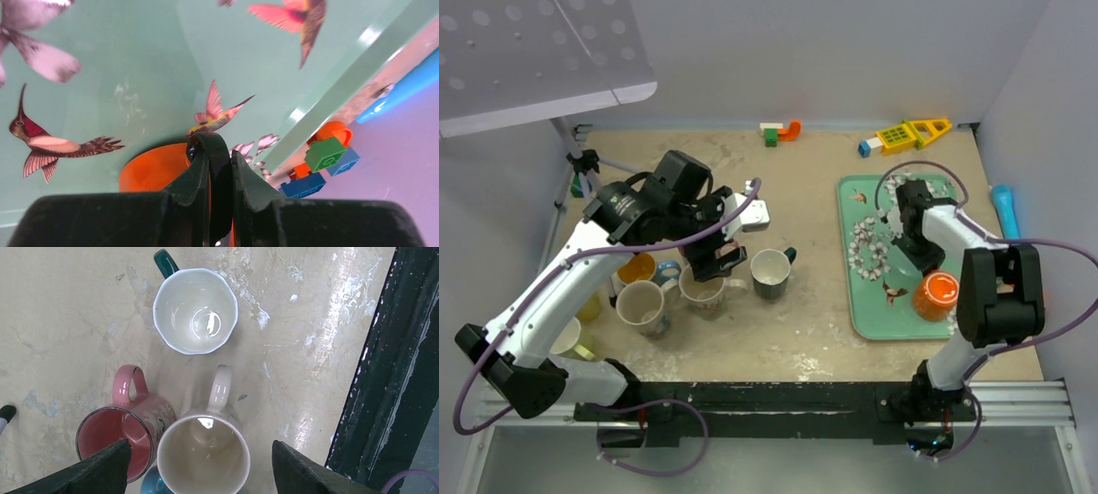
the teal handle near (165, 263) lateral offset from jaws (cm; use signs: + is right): -4.1
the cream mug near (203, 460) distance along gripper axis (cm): 9.3
